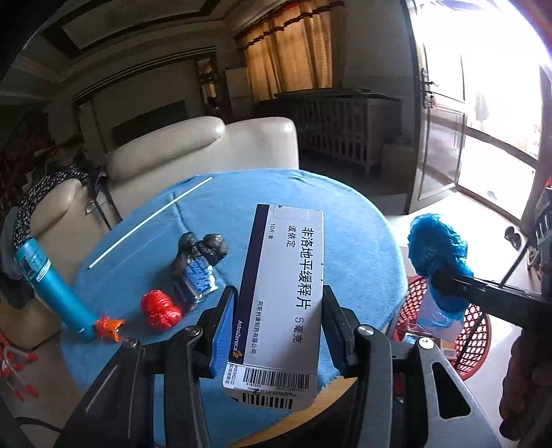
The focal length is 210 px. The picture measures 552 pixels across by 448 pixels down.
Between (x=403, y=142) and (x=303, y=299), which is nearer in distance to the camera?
(x=303, y=299)

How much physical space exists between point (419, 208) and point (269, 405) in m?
1.800

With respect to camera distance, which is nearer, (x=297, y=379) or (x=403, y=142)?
(x=297, y=379)

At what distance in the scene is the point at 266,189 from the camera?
24.92 inches

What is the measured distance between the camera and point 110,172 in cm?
61.2

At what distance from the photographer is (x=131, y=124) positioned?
304.3cm

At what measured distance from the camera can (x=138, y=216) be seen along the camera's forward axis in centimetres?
63.0

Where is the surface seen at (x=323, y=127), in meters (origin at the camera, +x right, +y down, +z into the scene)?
(0.515, -1.178, 2.028)

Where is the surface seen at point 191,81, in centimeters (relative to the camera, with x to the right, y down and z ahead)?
(-177.2, -327.1, 330.3)

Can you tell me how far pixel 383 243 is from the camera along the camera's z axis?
1.255 feet

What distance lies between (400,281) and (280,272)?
0.927 ft

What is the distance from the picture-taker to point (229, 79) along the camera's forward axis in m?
3.413

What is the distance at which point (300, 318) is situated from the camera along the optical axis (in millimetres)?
100

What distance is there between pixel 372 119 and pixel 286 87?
7.031ft

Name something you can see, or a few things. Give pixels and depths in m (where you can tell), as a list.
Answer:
- orange scrap (109, 326): 0.262 m
- white medicine box (286, 286): 0.111 m
- blue foil packet (198, 262): 0.357 m
- teal bottle (52, 286)
- red crumpled ball (160, 310): 0.274 m
- worktop (345, 214): 0.475 m

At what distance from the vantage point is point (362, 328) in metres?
0.075

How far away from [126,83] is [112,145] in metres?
1.329

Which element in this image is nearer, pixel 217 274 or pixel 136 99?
pixel 217 274
